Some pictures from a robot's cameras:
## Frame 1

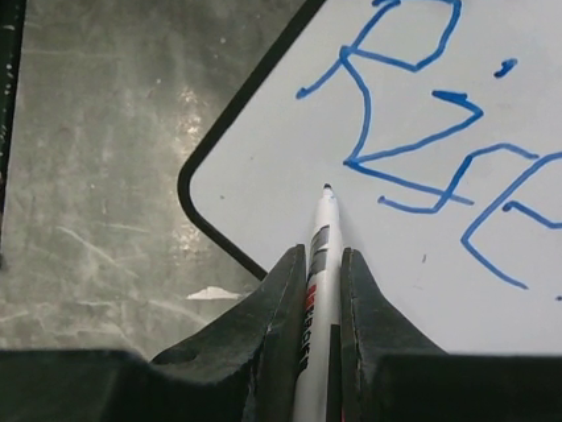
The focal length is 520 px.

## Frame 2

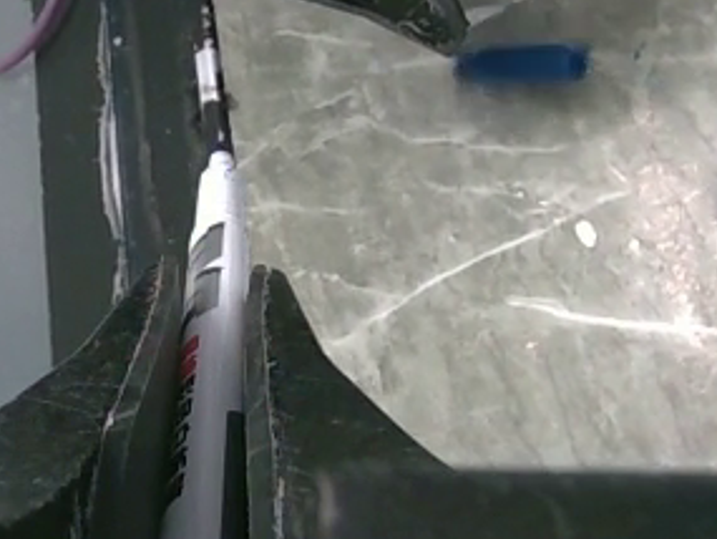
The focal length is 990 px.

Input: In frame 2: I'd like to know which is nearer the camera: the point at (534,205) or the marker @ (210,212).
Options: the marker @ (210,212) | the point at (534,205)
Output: the marker @ (210,212)
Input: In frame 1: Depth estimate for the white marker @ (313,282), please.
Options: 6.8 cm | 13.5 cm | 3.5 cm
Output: 13.5 cm
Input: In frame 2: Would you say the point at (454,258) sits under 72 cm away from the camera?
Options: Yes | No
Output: Yes
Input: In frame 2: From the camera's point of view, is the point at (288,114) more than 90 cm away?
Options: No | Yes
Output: No
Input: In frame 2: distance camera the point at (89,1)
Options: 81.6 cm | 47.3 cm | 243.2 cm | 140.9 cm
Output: 47.3 cm
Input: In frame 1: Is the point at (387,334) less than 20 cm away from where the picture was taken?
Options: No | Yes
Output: Yes
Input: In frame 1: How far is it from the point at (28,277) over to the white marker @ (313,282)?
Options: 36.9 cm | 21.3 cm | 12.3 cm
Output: 21.3 cm
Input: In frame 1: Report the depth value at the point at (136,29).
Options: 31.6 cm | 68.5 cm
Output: 31.6 cm
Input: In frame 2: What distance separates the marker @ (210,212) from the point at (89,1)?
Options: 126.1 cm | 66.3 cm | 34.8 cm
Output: 34.8 cm
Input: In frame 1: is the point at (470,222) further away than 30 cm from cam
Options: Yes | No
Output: No
